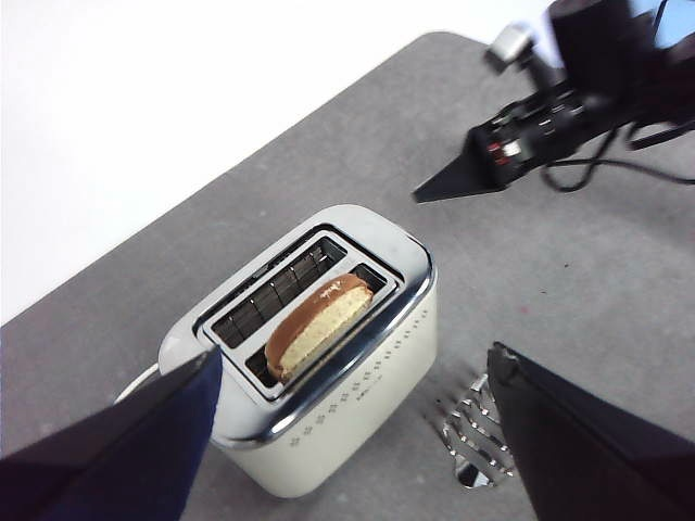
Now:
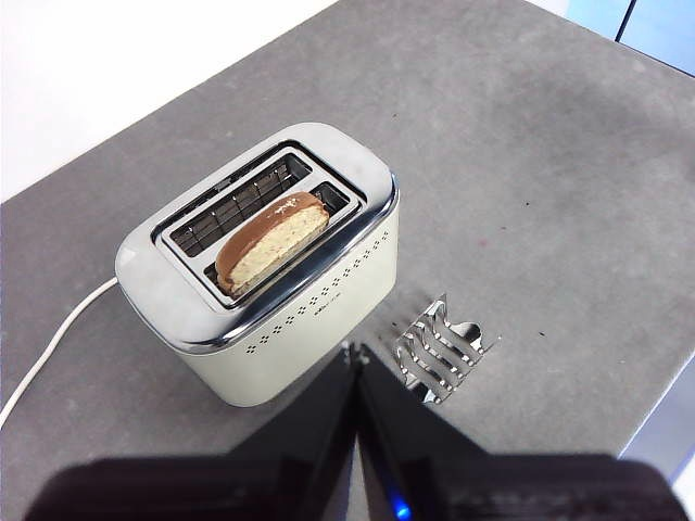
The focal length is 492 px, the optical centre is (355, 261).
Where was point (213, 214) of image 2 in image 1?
[252, 301]
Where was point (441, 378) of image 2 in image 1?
[491, 458]
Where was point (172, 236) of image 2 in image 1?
[213, 327]
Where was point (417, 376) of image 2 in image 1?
[466, 457]
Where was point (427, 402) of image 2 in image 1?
[479, 486]
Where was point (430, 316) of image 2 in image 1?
[476, 391]
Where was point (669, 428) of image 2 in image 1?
out of view
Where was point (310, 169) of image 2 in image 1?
[345, 252]
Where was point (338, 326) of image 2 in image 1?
[381, 408]
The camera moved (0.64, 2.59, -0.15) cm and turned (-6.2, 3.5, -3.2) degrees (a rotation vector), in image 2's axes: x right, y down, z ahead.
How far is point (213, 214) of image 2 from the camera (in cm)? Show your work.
In image 1: (252, 301)
Lens distortion: small
Corrected for the turn = (252, 301) rotated by (6.2, -3.5, 3.2) degrees = (220, 241)
Disparity in y = 241 - 214 = 27 px
Pixels from centre = 241 - 261 = -20 px
Depth = (focal length × move down - pixels from centre × move ahead) / disparity = (492 × 2.59 - (-20) × (-0.15)) / 27 = (1274.28 - 3) / 27 = 1271.28 / 27 = 47.1 cm
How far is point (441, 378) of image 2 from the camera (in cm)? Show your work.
In image 1: (491, 458)
Lens distortion: small
Corrected for the turn = (491, 458) rotated by (6.2, -3.5, 3.2) degrees = (446, 402)
Disparity in y = 402 - 378 = 24 px
Pixels from centre = 402 - 261 = 141 px
Depth = (focal length × move down - pixels from centre × move ahead) / disparity = (492 × 2.59 - 141 × (-0.15)) / 24 = (1274.28 - (-21.15)) / 24 = 1295.43 / 24 = 54.0 cm
